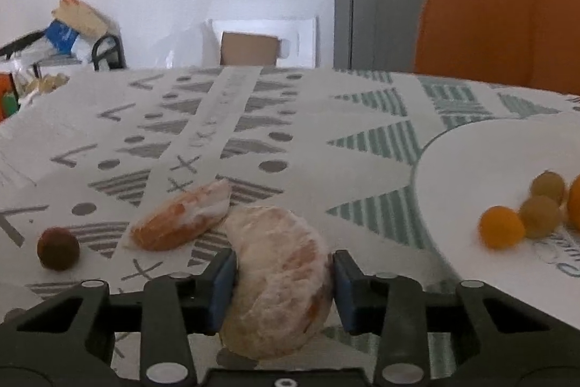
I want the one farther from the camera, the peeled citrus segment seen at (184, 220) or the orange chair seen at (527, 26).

the orange chair

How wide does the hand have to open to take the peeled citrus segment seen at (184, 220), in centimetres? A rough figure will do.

3 cm

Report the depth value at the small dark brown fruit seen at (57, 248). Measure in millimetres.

200 mm

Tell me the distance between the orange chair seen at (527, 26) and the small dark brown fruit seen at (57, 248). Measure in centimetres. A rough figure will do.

77 cm

